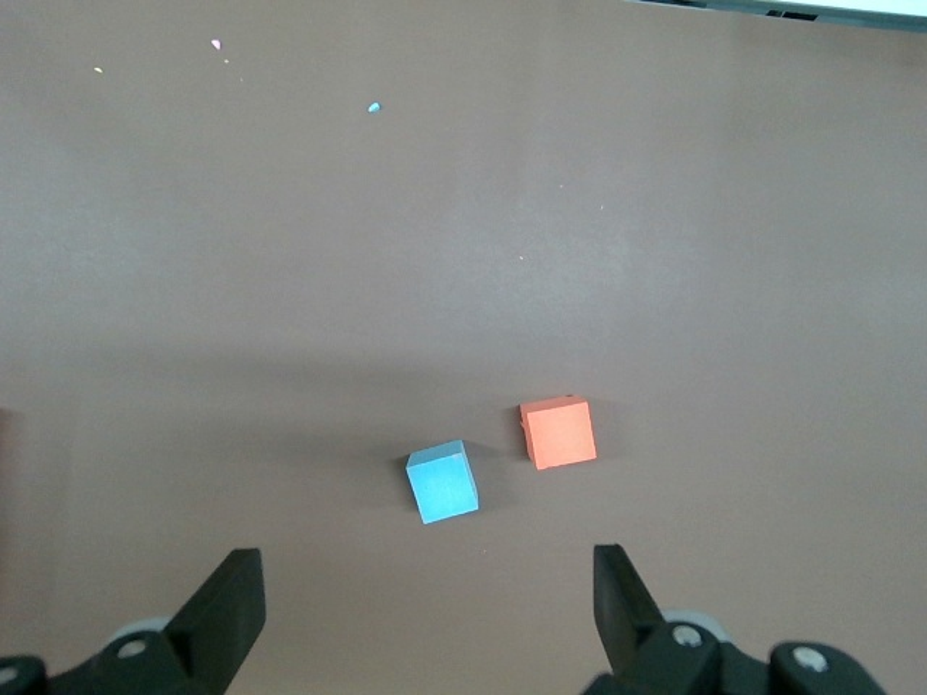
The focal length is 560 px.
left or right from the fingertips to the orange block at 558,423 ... right
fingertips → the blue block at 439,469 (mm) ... 403
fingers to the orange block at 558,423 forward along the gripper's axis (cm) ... 38.9
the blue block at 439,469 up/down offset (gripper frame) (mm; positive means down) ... 106
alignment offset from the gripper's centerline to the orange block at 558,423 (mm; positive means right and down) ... 105, 59
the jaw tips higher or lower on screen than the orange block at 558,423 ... lower
